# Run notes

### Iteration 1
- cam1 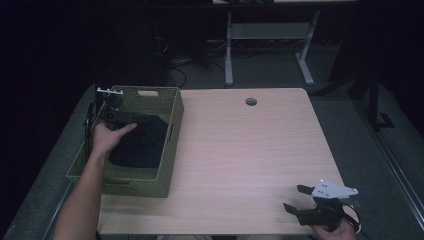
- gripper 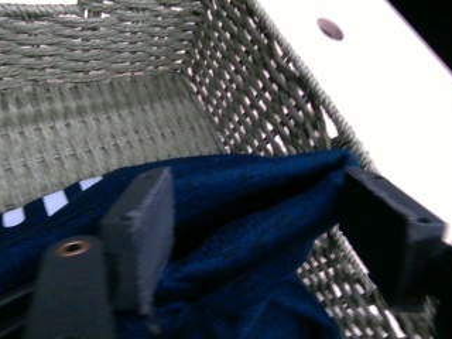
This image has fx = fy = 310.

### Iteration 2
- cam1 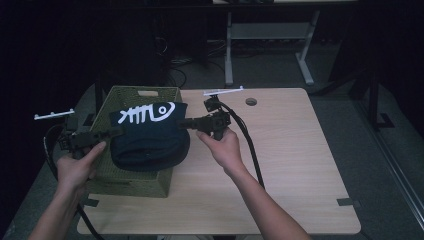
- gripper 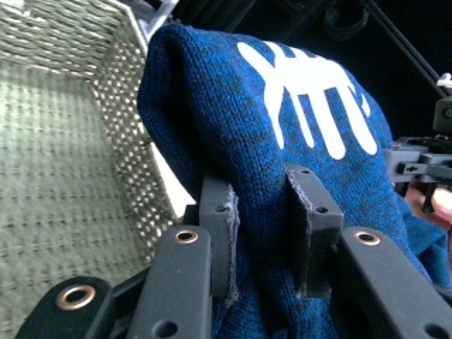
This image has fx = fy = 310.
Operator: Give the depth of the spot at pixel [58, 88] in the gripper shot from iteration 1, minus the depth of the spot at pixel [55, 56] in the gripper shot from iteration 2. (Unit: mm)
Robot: -107 mm
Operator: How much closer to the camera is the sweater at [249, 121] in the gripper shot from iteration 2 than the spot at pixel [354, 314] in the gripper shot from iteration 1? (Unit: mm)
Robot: 104 mm
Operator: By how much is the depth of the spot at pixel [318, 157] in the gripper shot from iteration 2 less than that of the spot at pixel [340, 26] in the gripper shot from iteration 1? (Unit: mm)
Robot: 334 mm
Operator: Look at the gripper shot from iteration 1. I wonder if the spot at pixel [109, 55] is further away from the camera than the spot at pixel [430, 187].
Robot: no
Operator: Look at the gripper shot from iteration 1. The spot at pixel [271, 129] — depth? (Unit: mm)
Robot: 208 mm
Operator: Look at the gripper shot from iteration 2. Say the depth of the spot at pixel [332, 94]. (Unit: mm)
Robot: 167 mm
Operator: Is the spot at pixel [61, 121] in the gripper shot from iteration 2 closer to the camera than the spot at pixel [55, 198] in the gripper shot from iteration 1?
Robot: no
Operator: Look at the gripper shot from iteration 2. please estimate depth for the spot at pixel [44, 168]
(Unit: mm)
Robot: 290 mm
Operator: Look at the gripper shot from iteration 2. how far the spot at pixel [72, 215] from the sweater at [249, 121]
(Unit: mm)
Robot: 249 mm
